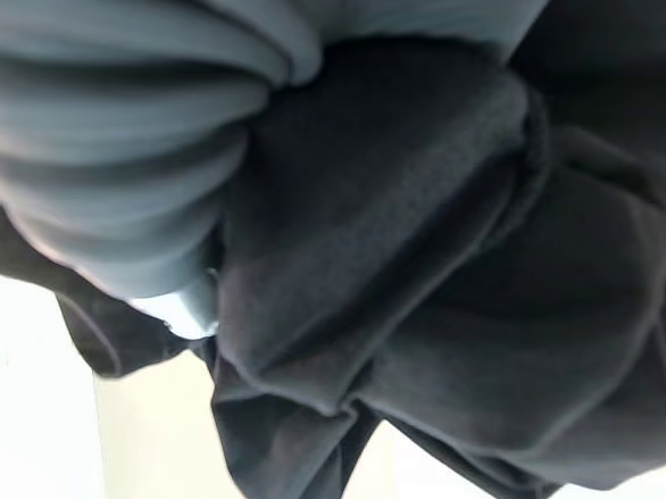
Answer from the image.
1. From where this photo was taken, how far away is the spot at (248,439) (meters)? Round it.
0.09
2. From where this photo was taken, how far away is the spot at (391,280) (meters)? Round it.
0.07
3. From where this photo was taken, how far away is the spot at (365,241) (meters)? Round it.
0.07
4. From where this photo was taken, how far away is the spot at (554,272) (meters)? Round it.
0.08
